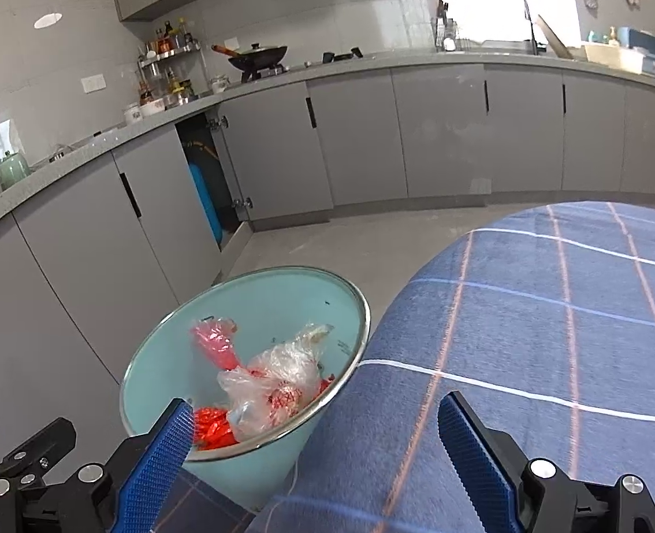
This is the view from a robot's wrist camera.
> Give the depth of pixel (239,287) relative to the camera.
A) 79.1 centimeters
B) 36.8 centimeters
B
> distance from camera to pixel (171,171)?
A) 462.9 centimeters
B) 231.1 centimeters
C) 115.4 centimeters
C
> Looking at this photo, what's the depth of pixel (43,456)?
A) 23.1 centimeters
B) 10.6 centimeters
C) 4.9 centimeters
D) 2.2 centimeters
B
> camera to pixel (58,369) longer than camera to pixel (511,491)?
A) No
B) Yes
B
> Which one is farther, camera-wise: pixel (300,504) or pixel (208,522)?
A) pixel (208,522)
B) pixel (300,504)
A
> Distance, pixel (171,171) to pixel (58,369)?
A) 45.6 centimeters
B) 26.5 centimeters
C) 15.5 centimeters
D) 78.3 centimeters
D
